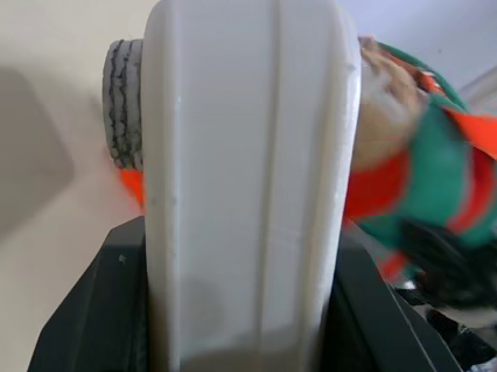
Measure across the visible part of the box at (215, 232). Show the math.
Actual size: about 2.7 cm
Endpoints: (146, 232), (338, 232)
Size in pixels = 338 - 146 = 192 px
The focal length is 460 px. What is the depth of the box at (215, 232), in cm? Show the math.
Depth = focal length * actual size / size in pixels = 460 * 2.7 / 192 = 6.5 cm
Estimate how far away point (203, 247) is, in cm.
6.4
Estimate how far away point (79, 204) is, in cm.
31.4
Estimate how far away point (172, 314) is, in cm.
6.6
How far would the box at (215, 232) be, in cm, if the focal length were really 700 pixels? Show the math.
Depth = focal length * actual size / size in pixels = 700 * 2.7 / 192 = 9.8 cm
